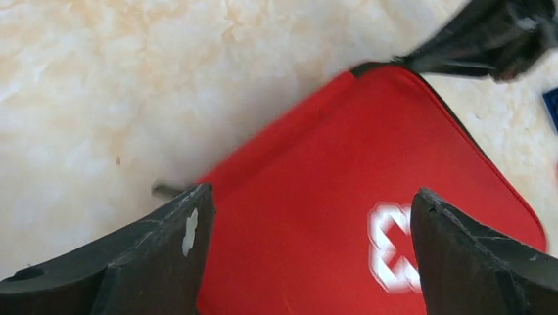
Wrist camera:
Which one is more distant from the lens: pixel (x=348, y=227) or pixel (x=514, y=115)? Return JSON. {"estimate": "pixel (x=514, y=115)"}
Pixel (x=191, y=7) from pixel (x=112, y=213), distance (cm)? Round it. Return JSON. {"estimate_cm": 21}
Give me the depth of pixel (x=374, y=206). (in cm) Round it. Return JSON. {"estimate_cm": 30}
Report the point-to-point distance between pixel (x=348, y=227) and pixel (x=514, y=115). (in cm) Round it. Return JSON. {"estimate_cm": 36}
